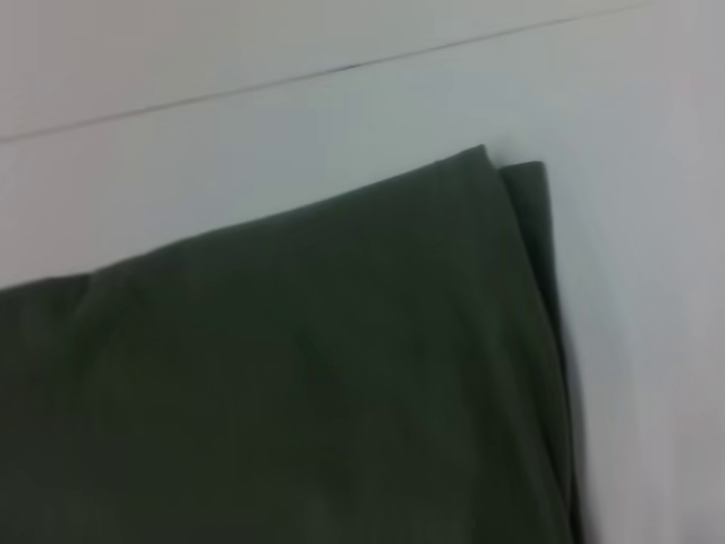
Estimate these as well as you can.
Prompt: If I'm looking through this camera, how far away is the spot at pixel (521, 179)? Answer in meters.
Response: Around 0.31 meters.

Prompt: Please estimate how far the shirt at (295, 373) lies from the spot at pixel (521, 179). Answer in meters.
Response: roughly 0.14 meters

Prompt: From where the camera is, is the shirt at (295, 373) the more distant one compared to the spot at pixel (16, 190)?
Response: No

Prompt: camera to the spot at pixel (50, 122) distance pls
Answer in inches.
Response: 19 inches.

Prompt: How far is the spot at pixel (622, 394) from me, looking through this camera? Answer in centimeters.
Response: Roughly 26 centimeters from the viewpoint.

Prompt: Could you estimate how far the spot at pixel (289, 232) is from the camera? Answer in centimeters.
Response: Roughly 36 centimeters from the viewpoint.

